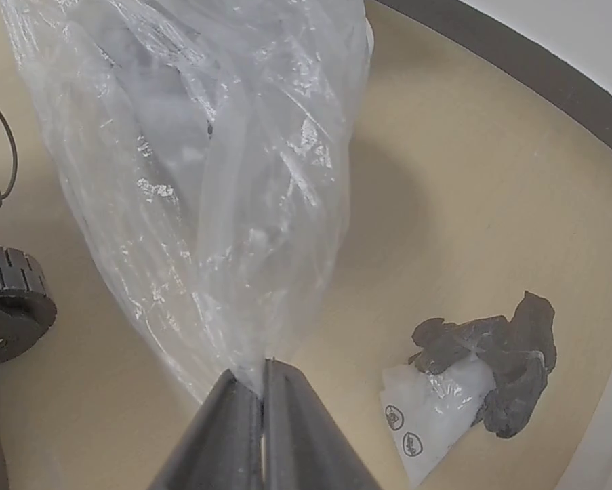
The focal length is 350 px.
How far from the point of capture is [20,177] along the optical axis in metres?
0.404

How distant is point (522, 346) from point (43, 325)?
43.5 centimetres

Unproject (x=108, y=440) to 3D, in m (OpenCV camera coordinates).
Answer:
(-0.184, 0.200, 0.293)

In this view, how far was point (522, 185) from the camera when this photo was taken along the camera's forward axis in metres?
0.514

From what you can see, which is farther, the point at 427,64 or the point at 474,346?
the point at 427,64

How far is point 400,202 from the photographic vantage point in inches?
18.42

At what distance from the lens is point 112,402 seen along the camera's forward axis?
310 millimetres

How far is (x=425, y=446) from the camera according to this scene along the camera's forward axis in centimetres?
29.2

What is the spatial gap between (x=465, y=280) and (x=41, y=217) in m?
0.551

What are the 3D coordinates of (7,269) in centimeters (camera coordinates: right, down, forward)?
(-26.2, 3.2, 24.6)

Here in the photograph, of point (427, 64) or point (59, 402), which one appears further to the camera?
point (427, 64)

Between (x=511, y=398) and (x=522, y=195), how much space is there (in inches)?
15.30

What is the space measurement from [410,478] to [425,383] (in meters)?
0.101

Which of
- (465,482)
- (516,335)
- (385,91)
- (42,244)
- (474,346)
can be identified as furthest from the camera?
(385,91)

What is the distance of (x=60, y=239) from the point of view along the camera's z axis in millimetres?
374

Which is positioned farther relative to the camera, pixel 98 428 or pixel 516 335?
pixel 98 428

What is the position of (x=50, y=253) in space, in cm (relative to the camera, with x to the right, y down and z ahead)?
(-31.1, 2.1, 36.4)

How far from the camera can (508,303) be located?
42.0cm

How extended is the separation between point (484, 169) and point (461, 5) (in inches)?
16.15

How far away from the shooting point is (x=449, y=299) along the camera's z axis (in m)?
0.413

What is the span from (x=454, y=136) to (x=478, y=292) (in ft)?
0.873

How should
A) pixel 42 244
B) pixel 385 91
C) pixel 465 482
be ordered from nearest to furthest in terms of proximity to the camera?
1. pixel 465 482
2. pixel 42 244
3. pixel 385 91

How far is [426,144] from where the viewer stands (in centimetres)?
52.6
